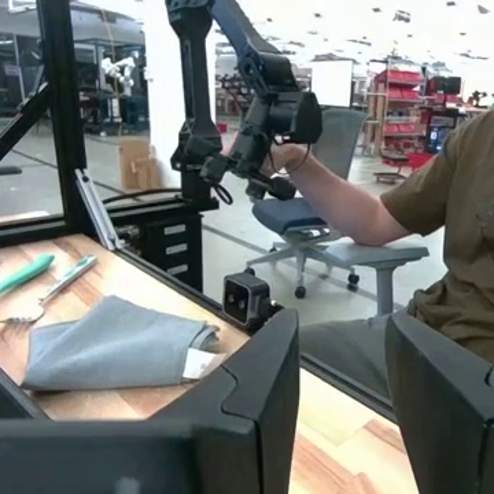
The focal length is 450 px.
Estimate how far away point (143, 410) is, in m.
0.365
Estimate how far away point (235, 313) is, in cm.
50.0
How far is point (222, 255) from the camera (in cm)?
251.8
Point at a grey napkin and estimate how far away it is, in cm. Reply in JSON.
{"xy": [121, 349], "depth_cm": 40.5}
